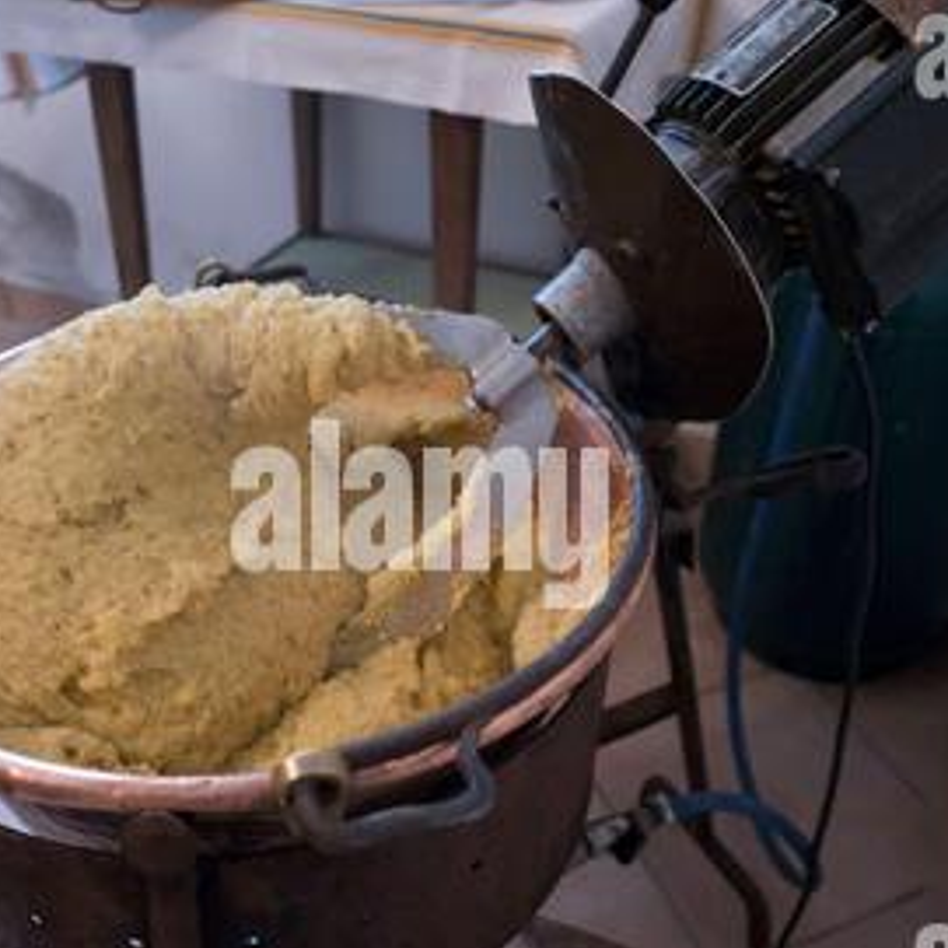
A straight line from the metal stand at [680, 687] to the copper cauldron rim at [173, 788] would be 23.7 inches long.
